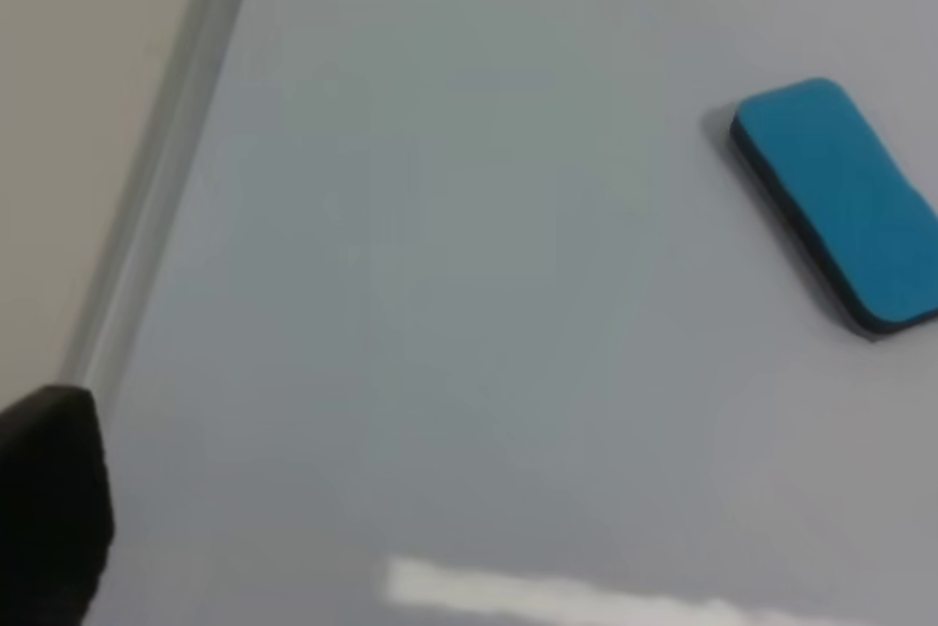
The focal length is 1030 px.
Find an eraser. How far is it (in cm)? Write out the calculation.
Pixel: (855, 205)
Opposite edges: (768, 90), (932, 319)
Size in the image = √((932 − 768)² + (319 − 90)²) = 282 px
Physical size ≈ 8.3 cm
Depth = focal length × physical size ÷ size in the image = 1030 × 8.3 ÷ 282 = 30.3 cm
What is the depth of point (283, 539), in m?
0.286
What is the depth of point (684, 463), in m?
0.298
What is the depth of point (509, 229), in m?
0.334
